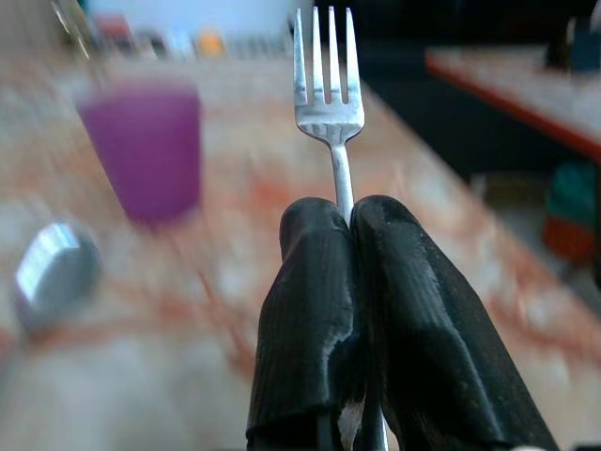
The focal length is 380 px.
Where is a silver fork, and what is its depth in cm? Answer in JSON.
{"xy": [332, 122], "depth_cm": 12.5}
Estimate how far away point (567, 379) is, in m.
0.171
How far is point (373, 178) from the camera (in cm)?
32.5
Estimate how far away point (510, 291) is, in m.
0.215
